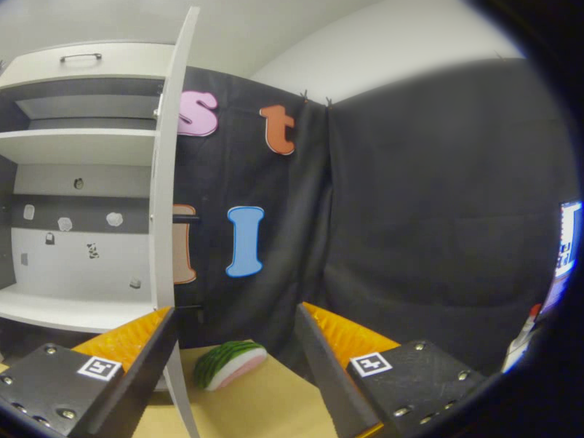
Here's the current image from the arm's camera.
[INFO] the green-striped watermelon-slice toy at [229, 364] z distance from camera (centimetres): 70.7
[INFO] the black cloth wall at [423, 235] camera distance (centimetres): 76.4
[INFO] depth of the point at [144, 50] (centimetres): 31.9
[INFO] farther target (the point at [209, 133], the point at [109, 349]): point at [209, 133]
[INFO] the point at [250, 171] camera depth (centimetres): 88.9
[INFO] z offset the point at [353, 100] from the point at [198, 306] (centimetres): 22.4
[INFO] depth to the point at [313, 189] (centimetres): 104.0
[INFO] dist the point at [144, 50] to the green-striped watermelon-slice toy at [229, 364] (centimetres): 116.1
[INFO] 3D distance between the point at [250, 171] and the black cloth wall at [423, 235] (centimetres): 72.4
